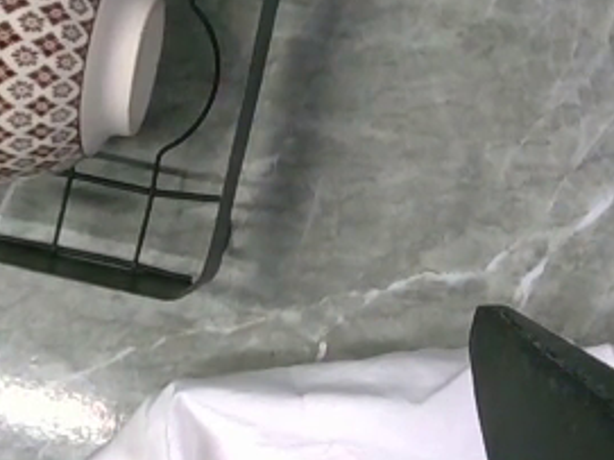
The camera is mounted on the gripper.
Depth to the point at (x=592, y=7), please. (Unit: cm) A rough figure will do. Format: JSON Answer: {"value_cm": 37}
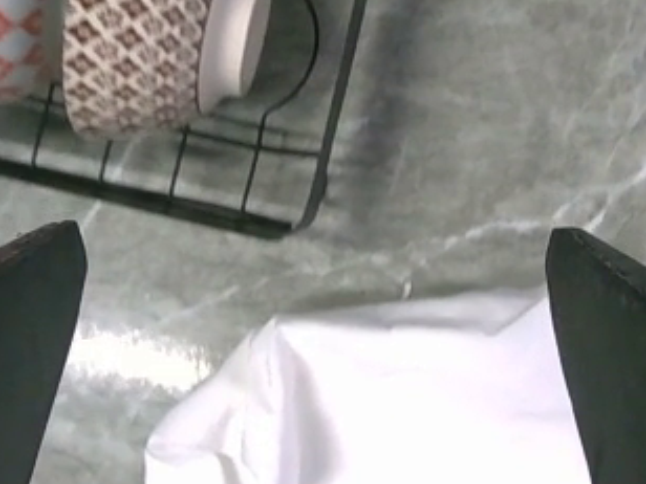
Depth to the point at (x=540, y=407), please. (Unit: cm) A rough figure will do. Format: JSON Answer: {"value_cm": 36}
